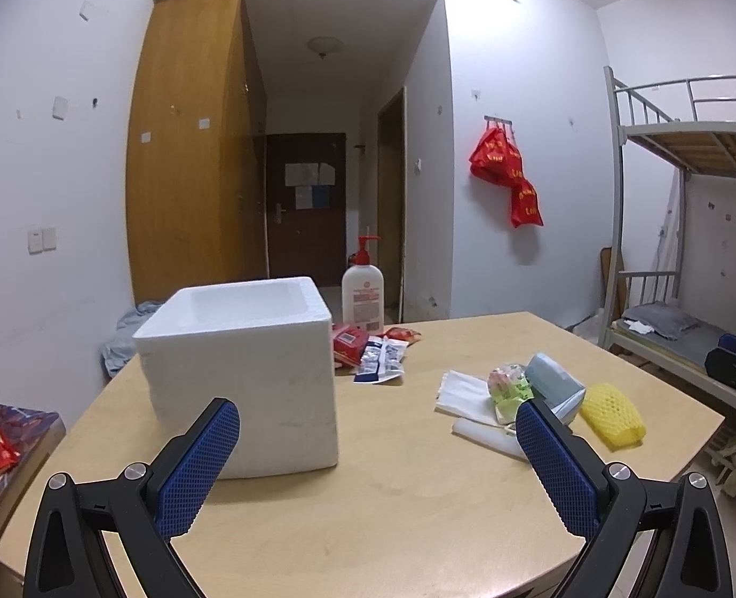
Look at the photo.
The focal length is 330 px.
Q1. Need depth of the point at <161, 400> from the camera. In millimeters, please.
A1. Depth: 237 mm.

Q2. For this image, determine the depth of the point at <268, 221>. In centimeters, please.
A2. Looks like 404.0 cm.

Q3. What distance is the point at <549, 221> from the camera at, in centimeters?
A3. It's 190.0 cm away.

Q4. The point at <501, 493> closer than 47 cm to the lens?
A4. Yes.

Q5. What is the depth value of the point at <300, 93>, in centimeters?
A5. 352.7 cm or so.

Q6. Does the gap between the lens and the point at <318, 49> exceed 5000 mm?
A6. No.

